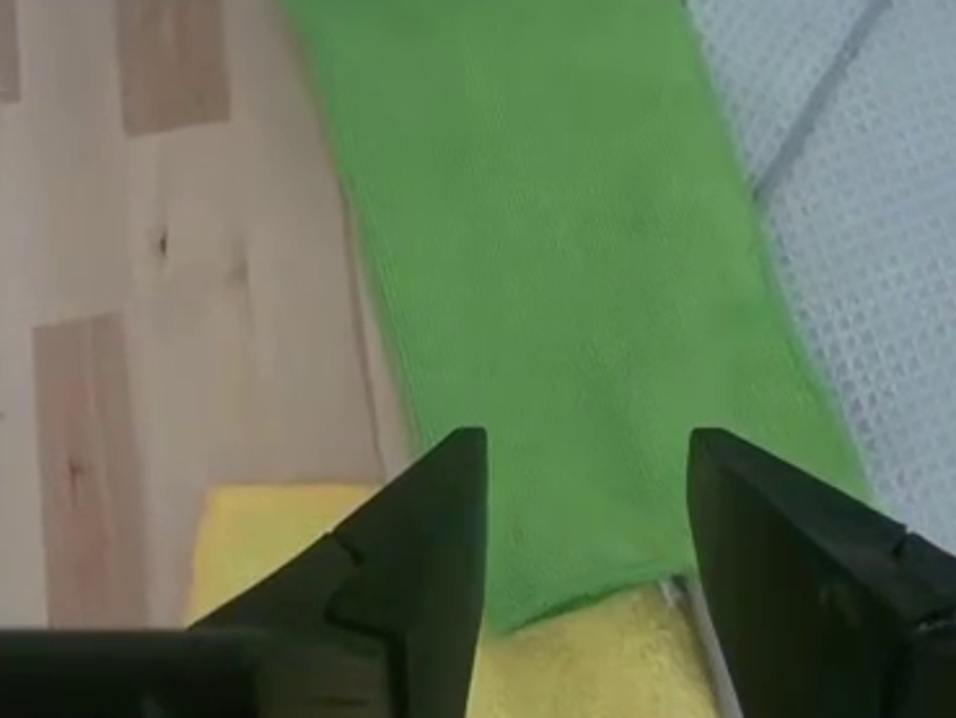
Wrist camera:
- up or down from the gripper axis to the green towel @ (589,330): Down.
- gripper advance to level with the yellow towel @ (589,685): 12.9 centimeters.
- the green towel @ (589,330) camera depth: 29.8 centimeters.
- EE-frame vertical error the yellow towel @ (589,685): Down: 16.6 centimeters.
